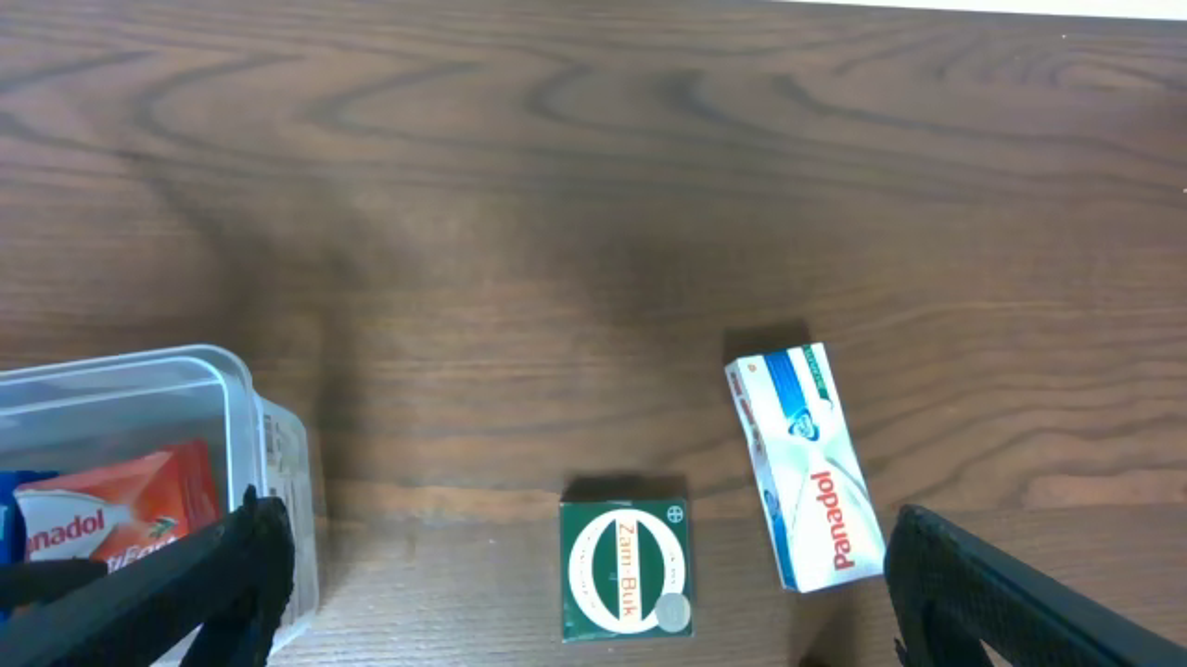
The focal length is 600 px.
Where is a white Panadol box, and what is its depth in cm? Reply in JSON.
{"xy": [802, 465], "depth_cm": 30.3}
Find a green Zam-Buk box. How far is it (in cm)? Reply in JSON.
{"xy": [629, 569], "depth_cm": 28.6}
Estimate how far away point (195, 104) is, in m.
0.360
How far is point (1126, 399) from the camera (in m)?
0.364
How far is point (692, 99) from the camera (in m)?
0.393
